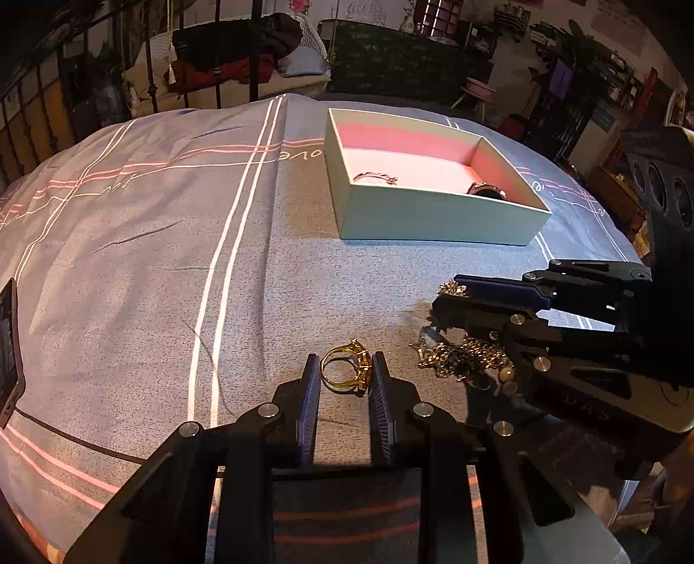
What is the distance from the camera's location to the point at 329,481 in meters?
0.100

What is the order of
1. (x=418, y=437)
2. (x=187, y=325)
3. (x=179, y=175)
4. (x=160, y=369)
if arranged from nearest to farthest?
(x=418, y=437) < (x=160, y=369) < (x=187, y=325) < (x=179, y=175)

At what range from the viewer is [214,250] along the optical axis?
0.183 meters

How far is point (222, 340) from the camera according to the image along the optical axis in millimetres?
140

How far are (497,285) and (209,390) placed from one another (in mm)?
164

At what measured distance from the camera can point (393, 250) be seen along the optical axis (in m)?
0.193

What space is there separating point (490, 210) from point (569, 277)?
0.310 ft

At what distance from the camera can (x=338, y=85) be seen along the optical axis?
1.864 m

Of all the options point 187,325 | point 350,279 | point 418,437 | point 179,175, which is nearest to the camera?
point 418,437

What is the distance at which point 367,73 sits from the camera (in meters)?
1.807

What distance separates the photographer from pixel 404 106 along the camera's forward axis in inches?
76.11

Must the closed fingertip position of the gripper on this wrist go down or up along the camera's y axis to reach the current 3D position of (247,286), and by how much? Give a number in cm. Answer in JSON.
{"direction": "up", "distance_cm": 3.9}

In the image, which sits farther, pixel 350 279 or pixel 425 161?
pixel 425 161

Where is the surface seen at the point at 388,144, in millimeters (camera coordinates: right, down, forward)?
(49, -174, 277)

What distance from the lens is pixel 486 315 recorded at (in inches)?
4.56

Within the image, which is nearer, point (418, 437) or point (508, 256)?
point (418, 437)

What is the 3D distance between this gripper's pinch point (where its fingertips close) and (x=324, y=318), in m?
0.034

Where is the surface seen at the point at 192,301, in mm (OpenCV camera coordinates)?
(-100, 6, 152)

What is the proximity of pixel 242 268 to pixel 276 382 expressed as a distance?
3.40 inches

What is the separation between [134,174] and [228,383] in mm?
310

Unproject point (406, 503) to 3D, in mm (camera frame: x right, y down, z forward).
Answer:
(28, 100, 95)

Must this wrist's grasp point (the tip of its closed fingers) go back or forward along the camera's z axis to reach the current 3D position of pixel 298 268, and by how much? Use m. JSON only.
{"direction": "forward", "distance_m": 0.043}

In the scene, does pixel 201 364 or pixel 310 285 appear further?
pixel 310 285

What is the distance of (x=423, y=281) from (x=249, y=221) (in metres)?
0.146

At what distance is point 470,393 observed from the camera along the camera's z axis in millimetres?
135

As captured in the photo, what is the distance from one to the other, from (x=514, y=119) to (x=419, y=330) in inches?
90.26

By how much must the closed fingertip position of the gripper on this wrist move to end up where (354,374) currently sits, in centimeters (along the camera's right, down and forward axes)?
(0.4, 0.8, 0.4)
